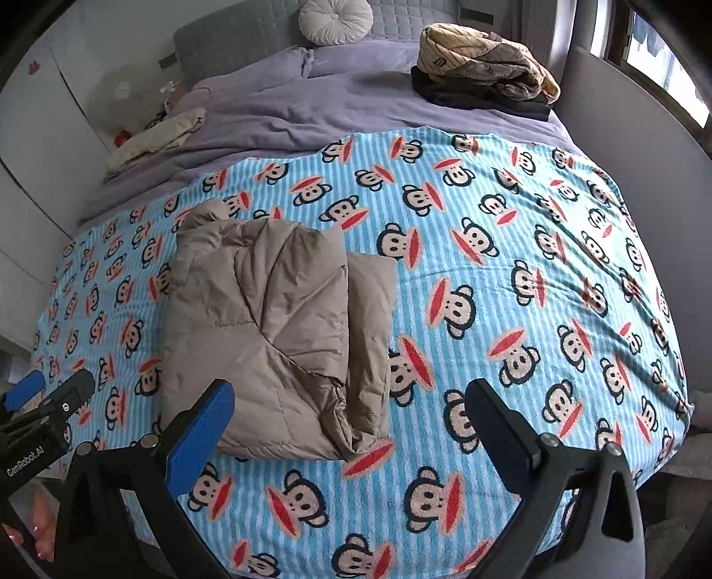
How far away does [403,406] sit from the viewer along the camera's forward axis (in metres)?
0.315

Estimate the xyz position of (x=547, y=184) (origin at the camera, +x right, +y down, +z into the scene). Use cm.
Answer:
(43.7, -26.3, 44.4)

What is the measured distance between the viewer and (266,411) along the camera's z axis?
0.240m

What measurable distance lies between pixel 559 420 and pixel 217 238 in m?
0.539

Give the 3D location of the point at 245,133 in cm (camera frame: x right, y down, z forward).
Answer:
(-28.8, -46.9, 61.1)

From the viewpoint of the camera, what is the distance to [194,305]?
283mm

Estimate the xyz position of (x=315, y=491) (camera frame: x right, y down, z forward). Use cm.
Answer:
(-4.1, 22.4, 26.9)

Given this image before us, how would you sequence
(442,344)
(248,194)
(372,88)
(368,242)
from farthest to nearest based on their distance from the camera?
(372,88), (248,194), (368,242), (442,344)

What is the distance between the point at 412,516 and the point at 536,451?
26.9 cm

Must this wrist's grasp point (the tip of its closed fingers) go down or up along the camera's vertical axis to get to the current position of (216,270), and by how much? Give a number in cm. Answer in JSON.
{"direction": "up", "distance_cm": 7.6}

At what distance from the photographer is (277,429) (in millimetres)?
237

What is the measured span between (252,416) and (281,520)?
0.153m

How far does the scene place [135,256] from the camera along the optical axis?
497 mm

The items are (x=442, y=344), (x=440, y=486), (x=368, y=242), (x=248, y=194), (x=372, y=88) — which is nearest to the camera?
(x=440, y=486)

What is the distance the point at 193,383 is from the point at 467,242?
0.426 metres

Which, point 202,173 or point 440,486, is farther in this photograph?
point 202,173

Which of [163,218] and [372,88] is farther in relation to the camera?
[372,88]

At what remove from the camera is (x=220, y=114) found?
2.442 feet

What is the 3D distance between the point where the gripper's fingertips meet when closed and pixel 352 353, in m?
0.149

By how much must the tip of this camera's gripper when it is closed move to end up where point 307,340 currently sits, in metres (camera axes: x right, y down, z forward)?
(-0.042, 0.000, 0.134)

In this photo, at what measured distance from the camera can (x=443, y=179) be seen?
0.456 m

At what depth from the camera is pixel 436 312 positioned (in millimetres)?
361

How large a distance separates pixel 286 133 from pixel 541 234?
24.21 inches

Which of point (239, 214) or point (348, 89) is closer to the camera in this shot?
point (239, 214)

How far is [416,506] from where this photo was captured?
0.245 metres

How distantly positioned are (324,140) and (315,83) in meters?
0.446

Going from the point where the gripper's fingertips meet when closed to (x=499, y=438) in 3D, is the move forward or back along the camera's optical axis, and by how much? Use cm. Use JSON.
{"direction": "back", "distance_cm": 5.0}
